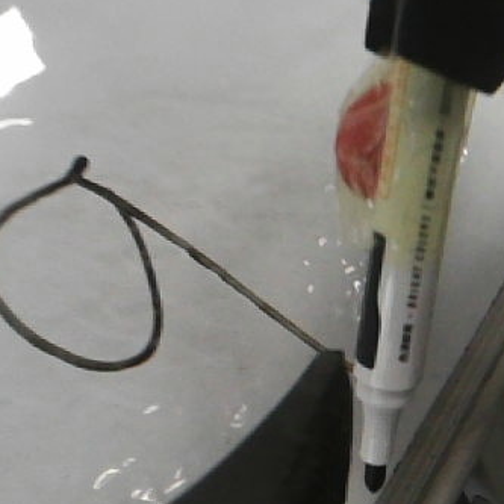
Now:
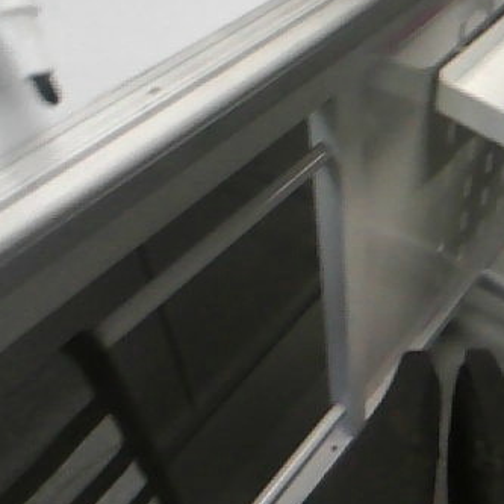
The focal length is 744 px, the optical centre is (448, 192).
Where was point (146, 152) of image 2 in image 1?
out of view
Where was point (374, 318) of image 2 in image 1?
out of view
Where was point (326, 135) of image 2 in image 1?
[480, 489]
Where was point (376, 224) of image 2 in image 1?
out of view
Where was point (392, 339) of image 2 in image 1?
out of view
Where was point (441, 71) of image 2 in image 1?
out of view
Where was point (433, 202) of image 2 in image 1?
out of view
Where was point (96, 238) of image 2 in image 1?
out of view
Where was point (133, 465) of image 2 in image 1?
out of view
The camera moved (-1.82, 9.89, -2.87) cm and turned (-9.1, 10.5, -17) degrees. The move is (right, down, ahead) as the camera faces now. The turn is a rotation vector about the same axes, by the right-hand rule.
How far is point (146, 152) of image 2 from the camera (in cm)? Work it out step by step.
In image 1: out of view, so can't triangulate
Depth ≈ 21.1 cm
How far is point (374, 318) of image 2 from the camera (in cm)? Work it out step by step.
In image 1: out of view, so can't triangulate
Depth ≈ 55.7 cm
